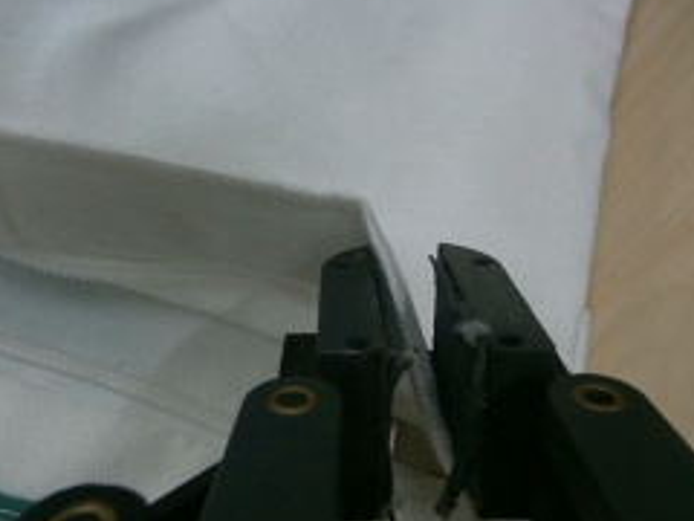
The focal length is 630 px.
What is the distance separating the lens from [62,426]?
10.0 centimetres

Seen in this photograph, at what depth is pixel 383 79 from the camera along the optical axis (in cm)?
16.0

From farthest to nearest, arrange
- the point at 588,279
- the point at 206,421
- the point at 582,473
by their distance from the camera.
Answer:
1. the point at 588,279
2. the point at 206,421
3. the point at 582,473

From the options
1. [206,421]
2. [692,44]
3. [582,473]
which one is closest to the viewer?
[582,473]

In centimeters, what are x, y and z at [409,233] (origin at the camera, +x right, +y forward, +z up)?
(1.3, 12.9, 0.6)

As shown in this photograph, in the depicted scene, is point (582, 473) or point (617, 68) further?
point (617, 68)

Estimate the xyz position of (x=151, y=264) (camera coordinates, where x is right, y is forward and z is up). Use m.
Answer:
(-0.034, 0.110, -0.001)

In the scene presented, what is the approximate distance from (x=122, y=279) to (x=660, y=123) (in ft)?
0.521

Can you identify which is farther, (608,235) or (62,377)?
(608,235)

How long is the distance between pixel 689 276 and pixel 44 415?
0.146m

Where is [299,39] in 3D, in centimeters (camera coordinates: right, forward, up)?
(-1.2, 16.2, 5.7)

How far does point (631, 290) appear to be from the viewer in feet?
0.493

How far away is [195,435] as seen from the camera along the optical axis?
0.330 ft

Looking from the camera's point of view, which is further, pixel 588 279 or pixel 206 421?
pixel 588 279

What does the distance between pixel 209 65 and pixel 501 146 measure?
0.072 meters

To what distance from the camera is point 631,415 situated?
0.062m

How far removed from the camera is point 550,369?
0.234 ft

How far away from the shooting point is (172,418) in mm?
101

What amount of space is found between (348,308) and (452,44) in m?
0.114

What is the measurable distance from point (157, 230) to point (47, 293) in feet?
0.093

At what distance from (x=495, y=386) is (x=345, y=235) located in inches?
1.50

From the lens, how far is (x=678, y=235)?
161 mm

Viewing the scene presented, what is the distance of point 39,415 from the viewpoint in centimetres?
10.1
